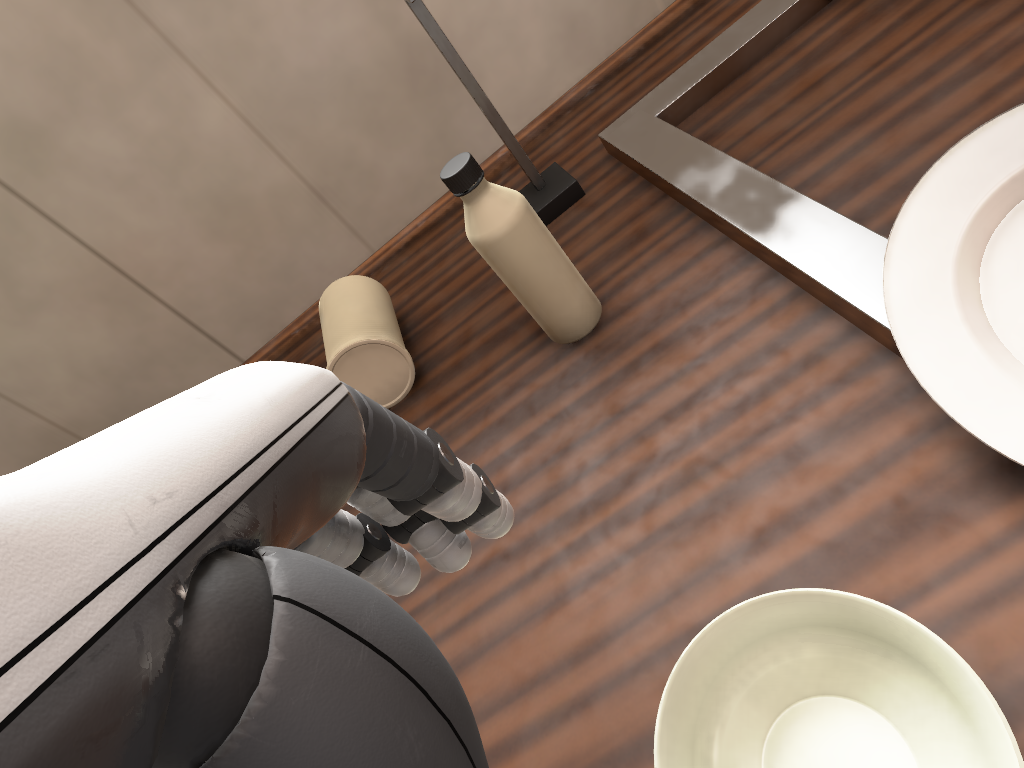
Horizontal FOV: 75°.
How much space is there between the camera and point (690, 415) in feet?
1.840

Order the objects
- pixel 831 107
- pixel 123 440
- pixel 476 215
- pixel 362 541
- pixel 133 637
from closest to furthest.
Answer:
pixel 133 637
pixel 123 440
pixel 362 541
pixel 476 215
pixel 831 107

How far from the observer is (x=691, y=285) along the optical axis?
0.651 metres

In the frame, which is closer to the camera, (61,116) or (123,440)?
(123,440)

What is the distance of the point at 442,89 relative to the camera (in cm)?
94.3

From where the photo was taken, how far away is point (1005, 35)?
0.612 m

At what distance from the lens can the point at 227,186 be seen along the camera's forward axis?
3.050 ft

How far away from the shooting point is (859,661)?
375mm

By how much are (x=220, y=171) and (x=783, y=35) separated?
752 mm

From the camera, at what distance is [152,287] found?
0.976 meters

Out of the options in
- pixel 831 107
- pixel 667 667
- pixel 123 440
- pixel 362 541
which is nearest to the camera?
pixel 123 440

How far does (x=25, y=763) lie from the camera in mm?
65

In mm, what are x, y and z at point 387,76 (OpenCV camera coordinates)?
(-171, -422, 912)

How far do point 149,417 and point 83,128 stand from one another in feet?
3.054

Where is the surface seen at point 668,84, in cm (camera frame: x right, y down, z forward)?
(19.9, -38.0, 84.3)

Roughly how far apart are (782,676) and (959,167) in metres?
0.351

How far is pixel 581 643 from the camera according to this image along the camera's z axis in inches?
19.48

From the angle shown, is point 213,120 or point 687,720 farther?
point 213,120

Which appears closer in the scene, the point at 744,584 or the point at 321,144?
the point at 744,584

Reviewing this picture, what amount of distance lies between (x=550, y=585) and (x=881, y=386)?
0.959 feet

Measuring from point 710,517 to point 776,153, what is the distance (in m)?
0.416

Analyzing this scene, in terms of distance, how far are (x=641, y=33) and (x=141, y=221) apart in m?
0.798

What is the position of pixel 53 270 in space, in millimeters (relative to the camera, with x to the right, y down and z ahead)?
(-637, -158, 923)
